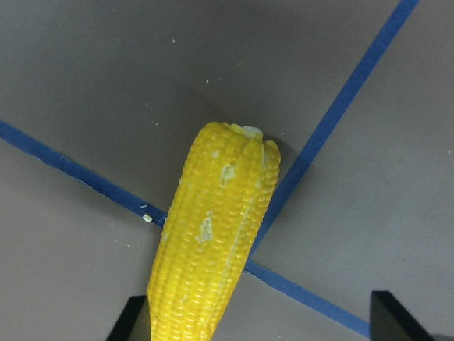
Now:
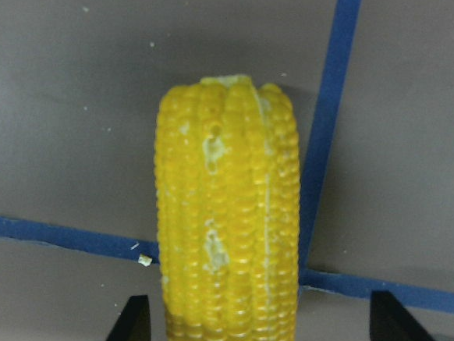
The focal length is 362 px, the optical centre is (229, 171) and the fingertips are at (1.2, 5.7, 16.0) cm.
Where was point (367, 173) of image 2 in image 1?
[311, 213]
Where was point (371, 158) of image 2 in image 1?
[317, 205]
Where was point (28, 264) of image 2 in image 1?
[66, 193]
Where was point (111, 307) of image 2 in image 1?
[113, 242]
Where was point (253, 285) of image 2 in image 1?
[220, 257]
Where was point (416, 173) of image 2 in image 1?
[341, 224]
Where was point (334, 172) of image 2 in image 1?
[291, 205]
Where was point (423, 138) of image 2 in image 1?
[354, 204]
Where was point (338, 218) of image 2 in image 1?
[282, 235]
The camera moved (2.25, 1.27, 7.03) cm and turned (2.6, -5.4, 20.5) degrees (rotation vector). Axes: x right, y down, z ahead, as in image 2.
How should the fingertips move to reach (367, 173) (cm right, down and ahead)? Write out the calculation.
Same point in image 1: (311, 213)
Lens distortion: small
With the camera's turn undone = (311, 213) rotated by (-2.6, 5.4, -20.5) degrees = (360, 192)
Disparity in y = 192 - 173 = 19 px
Pixels from centre = 192 - 171 = 21 px
Depth = (focal length * move down - pixels from centre * move ahead) / disparity = (362 * 1.27 - 21 * 7.03) / 19 = (459.74 - 147.63) / 19 = 312.11 / 19 = 16.4 cm
Right of the camera = (x - centre x) * depth / focal length = (367 - 229) * 16.4 / 362 = 6.3 cm
Down from the camera = (y - centre y) * depth / focal length = (173 - 171) * 16.4 / 362 = 0.1 cm
Offset = (right, down, depth) - fingertips = (6.3, 0.1, 16.4) - (1.2, 5.7, 16.0) = (5.1, -5.6, 0.4) cm
Between the fingers? no
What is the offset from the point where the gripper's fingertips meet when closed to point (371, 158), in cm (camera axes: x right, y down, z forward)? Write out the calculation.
Same point in image 1: (317, 205)
Lens distortion: small
With the camera's turn undone = (317, 205) rotated by (-2.6, 5.4, -20.5) degrees = (363, 182)
Disparity in y = 182 - 158 = 24 px
Pixels from centre = 182 - 171 = 11 px
Depth = (focal length * move down - pixels from centre * move ahead) / disparity = (362 * 1.27 - 11 * 7.03) / 24 = (459.74 - 77.33) / 24 = 382.41 / 24 = 15.9 cm
Right of the camera = (x - centre x) * depth / focal length = (371 - 229) * 15.9 / 362 = 6.2 cm
Down from the camera = (y - centre y) * depth / focal length = (158 - 171) * 15.9 / 362 = -0.6 cm
Offset = (right, down, depth) - fingertips = (6.2, -0.6, 15.9) - (1.2, 5.7, 16.0) = (5.0, -6.3, -0.1) cm
Between the fingers? no
